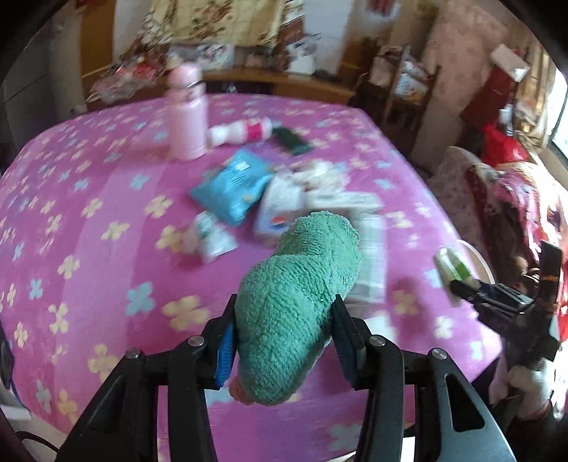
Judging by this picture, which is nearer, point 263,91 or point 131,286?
point 131,286

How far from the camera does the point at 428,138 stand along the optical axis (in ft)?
4.262

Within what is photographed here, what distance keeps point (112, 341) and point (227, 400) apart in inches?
5.20

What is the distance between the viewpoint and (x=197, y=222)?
0.226m

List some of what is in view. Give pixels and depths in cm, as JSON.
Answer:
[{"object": "counter", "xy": [107, 198], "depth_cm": 25.7}, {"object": "green fleece cloth", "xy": [298, 281], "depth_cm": 10.5}]

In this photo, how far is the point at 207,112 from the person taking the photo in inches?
18.72

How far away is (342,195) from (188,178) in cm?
23.1

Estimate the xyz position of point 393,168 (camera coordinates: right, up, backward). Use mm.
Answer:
(262, 180, -453)

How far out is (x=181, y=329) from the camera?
18.4cm

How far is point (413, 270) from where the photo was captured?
27.7 centimetres

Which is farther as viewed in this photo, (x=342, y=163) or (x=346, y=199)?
(x=342, y=163)

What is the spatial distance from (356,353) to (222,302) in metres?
0.167

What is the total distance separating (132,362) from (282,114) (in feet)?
2.022

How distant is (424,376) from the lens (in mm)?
58

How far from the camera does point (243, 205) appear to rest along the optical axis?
268 mm

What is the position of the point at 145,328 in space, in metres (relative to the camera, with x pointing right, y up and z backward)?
(-0.138, -0.084, -0.174)

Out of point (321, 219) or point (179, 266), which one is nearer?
point (321, 219)

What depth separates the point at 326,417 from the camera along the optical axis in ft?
0.509
